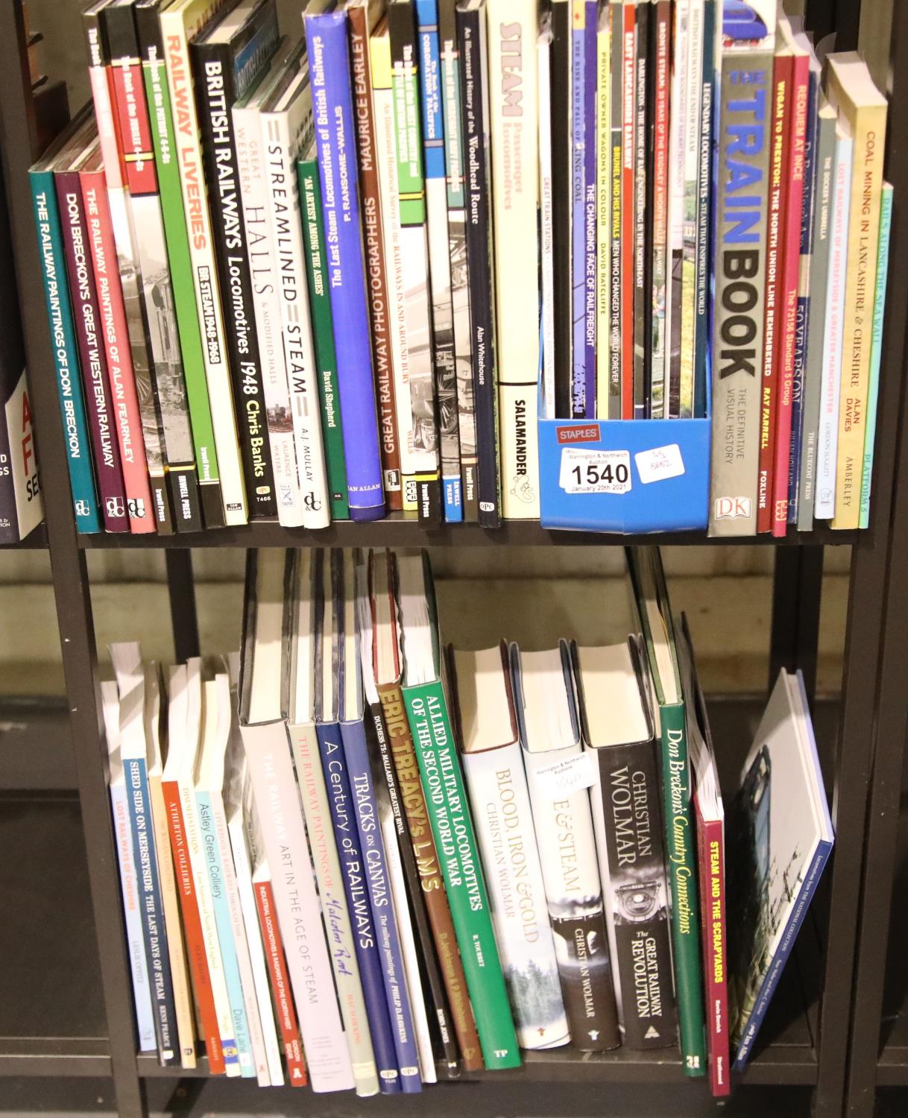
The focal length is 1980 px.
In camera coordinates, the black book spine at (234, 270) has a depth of 117.3 centimeters.
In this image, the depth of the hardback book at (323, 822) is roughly 130.0 centimeters.
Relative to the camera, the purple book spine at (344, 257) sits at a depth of 115.9 centimeters.
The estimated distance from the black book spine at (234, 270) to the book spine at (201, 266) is 1.9 centimeters.
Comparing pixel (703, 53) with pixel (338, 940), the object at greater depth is pixel (338, 940).
